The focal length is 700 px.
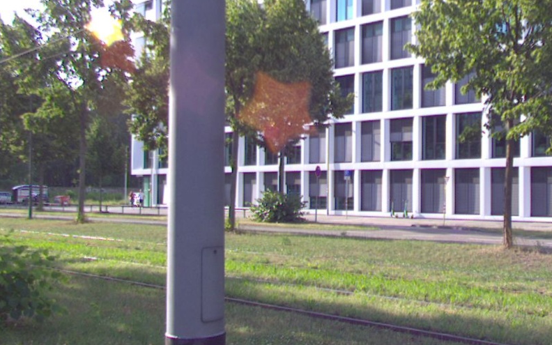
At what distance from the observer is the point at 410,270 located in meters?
11.8

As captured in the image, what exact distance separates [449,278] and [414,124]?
35584mm

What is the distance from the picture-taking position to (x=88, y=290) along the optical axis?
10163mm

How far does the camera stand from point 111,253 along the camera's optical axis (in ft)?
52.6

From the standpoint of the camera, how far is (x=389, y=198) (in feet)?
155

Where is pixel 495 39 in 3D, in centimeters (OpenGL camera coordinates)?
(475, 278, -1453)

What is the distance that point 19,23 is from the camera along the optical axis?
97.5 feet

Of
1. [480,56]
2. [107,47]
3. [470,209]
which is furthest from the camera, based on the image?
[470,209]

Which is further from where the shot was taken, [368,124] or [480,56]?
[368,124]

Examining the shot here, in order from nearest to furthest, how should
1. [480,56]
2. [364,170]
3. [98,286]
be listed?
[98,286], [480,56], [364,170]

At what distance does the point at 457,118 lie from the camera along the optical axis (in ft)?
143

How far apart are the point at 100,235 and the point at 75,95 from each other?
8989 mm

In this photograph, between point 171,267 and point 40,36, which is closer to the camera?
point 171,267

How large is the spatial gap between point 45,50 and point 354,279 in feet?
69.3

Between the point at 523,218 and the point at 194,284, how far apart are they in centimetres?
3294

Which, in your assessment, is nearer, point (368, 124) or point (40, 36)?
point (40, 36)

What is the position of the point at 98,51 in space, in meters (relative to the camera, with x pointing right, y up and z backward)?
(-6.83, 4.62, -28.21)

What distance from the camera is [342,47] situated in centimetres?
5101

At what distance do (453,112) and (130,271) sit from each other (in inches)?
1354

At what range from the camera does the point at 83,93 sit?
2782cm

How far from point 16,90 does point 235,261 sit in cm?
2560

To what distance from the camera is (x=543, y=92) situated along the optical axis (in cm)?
1350

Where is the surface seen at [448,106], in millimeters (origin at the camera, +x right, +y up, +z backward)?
(11048, 4107, -43439)
